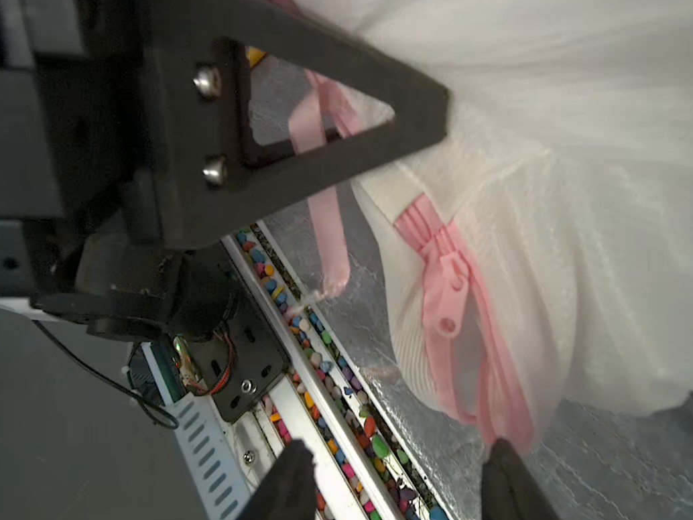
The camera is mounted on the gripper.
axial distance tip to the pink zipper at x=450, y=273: 5 centimetres.
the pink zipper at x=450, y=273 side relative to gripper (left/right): Right.
